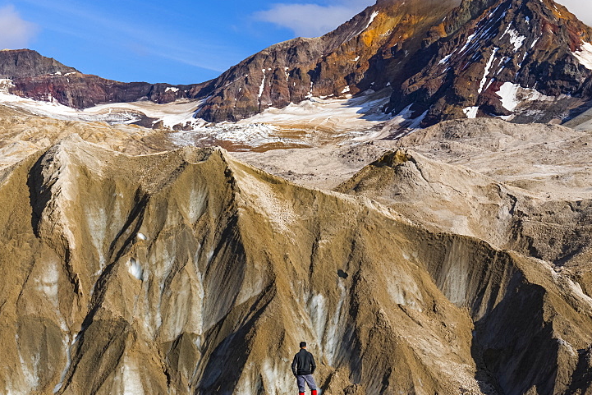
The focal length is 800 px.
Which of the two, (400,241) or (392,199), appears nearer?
(400,241)

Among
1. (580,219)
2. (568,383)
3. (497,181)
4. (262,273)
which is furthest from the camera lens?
(497,181)

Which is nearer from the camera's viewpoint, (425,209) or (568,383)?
(568,383)

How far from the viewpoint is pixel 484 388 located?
31407mm

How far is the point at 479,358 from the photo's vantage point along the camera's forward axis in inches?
1320

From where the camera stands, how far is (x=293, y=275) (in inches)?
1387

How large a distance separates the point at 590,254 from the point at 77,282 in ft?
85.2

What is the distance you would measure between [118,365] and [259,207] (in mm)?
10272

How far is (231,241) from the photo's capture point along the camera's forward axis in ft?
119

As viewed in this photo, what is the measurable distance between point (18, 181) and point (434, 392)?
2226 centimetres

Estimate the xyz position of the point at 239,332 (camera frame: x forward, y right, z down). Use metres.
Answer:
(32.57, -2.31, 5.54)

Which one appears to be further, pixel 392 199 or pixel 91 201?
pixel 392 199

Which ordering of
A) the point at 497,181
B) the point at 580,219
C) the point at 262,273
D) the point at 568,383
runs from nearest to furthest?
1. the point at 568,383
2. the point at 262,273
3. the point at 580,219
4. the point at 497,181

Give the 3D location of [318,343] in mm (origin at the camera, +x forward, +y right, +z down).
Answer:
(33354, 934, 6140)

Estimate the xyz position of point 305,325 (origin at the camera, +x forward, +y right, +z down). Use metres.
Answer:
(33.44, 0.42, 5.39)

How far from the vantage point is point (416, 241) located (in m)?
39.1

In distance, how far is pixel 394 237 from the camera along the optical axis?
39019 mm

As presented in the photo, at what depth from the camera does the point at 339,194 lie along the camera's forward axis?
132 ft

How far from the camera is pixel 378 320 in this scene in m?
33.1

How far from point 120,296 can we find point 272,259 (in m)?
6.67

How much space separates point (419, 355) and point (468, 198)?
2137cm

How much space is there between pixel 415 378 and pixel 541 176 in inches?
1909

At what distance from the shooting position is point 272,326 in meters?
31.9
